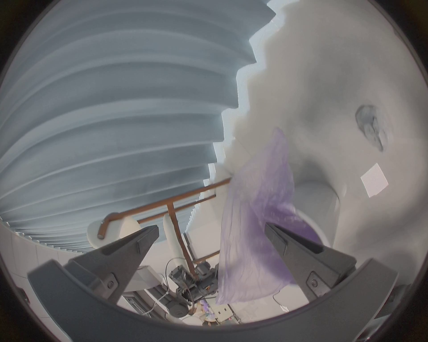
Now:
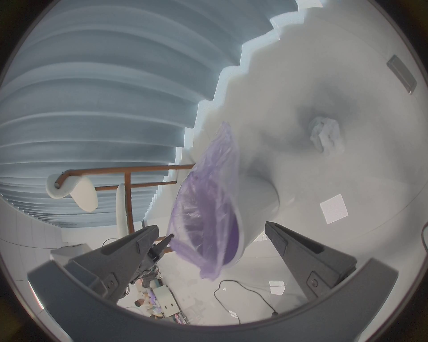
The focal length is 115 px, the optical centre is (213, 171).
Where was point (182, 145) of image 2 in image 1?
[215, 161]
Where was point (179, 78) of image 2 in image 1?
[197, 94]
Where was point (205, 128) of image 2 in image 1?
[236, 137]
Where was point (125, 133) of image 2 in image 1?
[155, 164]
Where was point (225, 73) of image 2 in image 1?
[241, 75]
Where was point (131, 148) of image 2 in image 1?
[163, 176]
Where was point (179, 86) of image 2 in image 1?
[199, 102]
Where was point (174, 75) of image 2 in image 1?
[191, 93]
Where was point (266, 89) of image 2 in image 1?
[296, 81]
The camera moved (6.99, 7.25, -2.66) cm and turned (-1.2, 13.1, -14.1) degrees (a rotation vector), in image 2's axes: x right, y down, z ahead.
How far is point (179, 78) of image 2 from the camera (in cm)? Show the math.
Match in image 1: (197, 94)
Lens distortion: too large to triangulate
Depth by eye ≈ 38.8 cm
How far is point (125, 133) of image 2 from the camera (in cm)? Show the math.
Match in image 1: (155, 164)
Lens distortion: too large to triangulate
Depth by eye ≈ 53.3 cm
